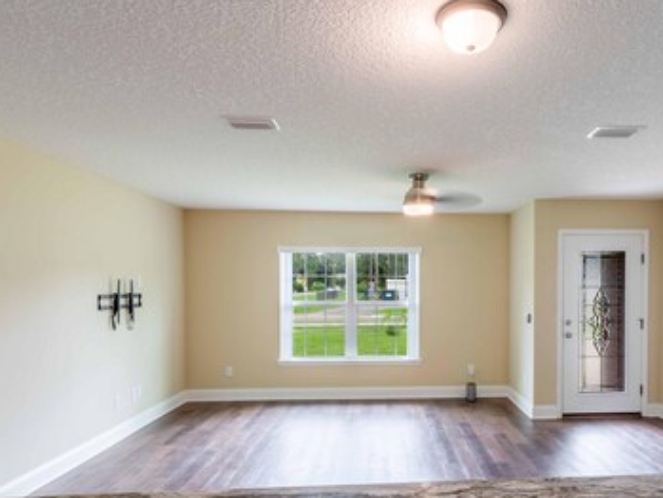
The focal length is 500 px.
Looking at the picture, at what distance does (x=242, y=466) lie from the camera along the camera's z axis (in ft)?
13.4

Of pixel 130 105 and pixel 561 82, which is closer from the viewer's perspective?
pixel 561 82

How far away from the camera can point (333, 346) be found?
6.50m

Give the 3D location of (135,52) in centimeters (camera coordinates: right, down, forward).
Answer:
(-80, -82, 237)

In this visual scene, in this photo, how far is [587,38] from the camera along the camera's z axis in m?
1.94

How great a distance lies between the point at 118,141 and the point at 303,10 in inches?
87.6

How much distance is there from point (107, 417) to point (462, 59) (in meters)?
4.46

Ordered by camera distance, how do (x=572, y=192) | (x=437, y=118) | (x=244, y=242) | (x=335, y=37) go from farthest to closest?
(x=244, y=242)
(x=572, y=192)
(x=437, y=118)
(x=335, y=37)

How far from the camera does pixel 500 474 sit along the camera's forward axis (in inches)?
141

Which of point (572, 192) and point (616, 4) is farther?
point (572, 192)

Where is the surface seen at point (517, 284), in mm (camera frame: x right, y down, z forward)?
(2330, 442, 5826)

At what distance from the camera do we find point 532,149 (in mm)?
3429

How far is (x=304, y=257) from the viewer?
6622 mm

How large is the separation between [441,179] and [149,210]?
3.20m

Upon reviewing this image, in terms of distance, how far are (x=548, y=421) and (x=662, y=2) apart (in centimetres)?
444

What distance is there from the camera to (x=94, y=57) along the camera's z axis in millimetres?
2458

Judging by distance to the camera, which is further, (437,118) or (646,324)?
(646,324)

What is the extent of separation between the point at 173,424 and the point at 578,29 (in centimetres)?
518

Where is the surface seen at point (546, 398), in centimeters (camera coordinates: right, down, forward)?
(240, 166, 506)

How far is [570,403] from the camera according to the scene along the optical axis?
509 centimetres

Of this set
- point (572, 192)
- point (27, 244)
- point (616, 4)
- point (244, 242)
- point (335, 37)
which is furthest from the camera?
point (244, 242)

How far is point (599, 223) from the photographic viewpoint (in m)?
5.12

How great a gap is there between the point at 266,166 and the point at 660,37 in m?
2.95
